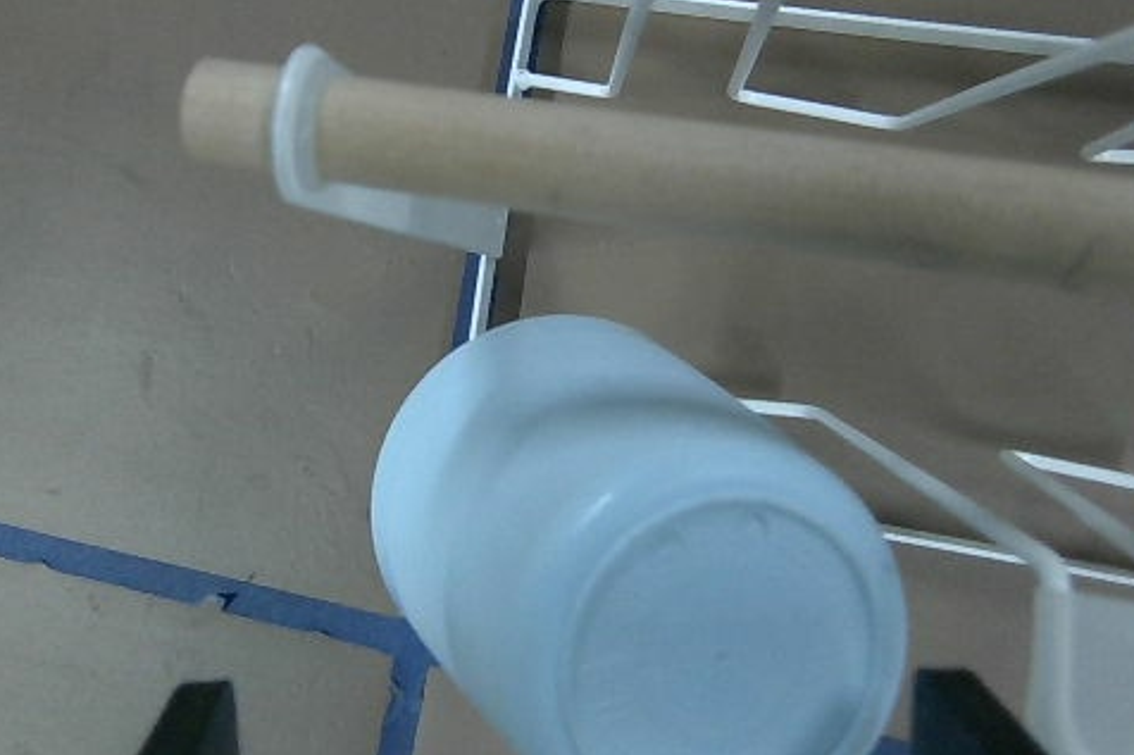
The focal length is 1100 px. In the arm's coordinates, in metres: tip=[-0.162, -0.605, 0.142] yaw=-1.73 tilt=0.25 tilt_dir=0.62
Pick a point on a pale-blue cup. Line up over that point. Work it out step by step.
Pale-blue cup: at (637, 587)
Spot straight below the gripper: (569, 709)
Gap right in the image ≈ 0.011 m
Gap up in the image ≈ 0.021 m
Image right, in the arm's axes = (cos(yaw), sin(yaw)) = (cos(-1.73), sin(-1.73)) = (-0.159, -0.987)
Image up, in the arm's axes = (-sin(yaw), cos(yaw)) = (0.987, -0.159)
Move = gap right * image right + gap up * image up = 0.011 * (-0.159, -0.987) + 0.021 * (0.987, -0.159) = (0.019, -0.014) m
New position = tip + move = (-0.162, -0.605) + (0.019, -0.014) = (-0.143, -0.619) m
Distance to move = sqrt(0.019^2 + (-0.014)^2) = 0.024 m
Lined up before the move (within 0.02 m)? 0.024 >= 0.02, so no
